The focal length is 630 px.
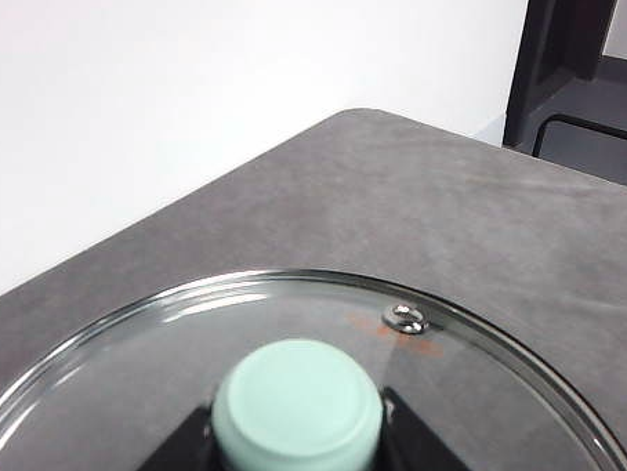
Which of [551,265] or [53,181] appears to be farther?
[551,265]

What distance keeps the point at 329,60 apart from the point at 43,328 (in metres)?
0.509

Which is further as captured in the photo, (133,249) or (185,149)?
(185,149)

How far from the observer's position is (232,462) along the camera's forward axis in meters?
0.098

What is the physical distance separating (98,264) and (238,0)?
0.311 metres

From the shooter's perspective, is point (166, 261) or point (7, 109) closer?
point (7, 109)

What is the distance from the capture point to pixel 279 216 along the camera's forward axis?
68.3 cm

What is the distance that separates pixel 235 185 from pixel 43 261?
23.2 centimetres

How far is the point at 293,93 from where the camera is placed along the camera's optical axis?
809 mm

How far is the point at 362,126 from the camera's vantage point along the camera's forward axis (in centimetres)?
86.2

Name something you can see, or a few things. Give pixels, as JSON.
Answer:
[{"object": "glass", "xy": [122, 401]}]

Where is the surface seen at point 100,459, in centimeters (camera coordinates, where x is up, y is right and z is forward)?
(-5.7, -5.4, 15.7)

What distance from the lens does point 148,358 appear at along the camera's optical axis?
6.85 inches

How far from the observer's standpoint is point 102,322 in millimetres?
173

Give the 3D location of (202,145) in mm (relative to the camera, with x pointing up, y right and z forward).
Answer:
(101, -125, 709)

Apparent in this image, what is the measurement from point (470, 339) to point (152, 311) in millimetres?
90

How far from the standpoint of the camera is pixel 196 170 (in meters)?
0.717

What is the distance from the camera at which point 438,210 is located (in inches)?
27.46
